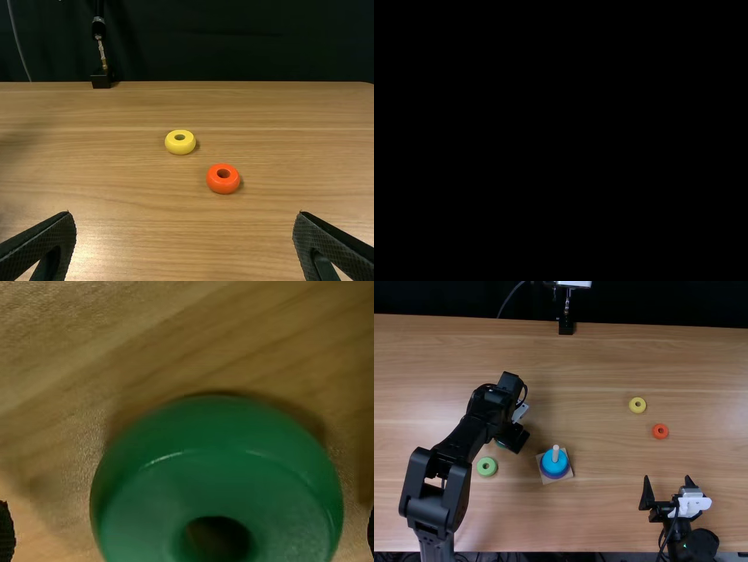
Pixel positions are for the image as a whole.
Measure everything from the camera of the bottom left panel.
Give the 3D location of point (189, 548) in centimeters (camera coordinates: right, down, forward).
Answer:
(0.1, 2.9, 8.8)

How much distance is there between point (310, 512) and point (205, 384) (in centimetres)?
3.5

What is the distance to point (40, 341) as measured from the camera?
0.268ft

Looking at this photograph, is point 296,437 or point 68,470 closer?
point 296,437

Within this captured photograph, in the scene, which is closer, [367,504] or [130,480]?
[130,480]

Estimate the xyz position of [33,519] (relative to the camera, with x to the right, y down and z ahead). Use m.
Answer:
(-0.044, 0.028, 0.110)

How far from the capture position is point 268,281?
0.238 feet

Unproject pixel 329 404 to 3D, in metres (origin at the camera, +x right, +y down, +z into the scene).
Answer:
(0.032, -0.004, 0.086)

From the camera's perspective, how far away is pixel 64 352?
0.08 m

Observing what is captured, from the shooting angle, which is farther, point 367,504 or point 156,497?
point 367,504

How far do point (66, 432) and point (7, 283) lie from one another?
0.04m

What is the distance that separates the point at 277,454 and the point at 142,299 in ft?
0.14

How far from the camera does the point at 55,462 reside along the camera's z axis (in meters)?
0.10

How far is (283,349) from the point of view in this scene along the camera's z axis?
0.08 metres

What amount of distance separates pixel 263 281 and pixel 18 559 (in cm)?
10.7

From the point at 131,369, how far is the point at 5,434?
0.125 feet

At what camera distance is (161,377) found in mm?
84

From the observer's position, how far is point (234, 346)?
3.15 inches

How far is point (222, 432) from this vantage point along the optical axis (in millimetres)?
74

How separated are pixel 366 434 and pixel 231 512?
0.04m

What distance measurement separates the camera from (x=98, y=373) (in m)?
0.09
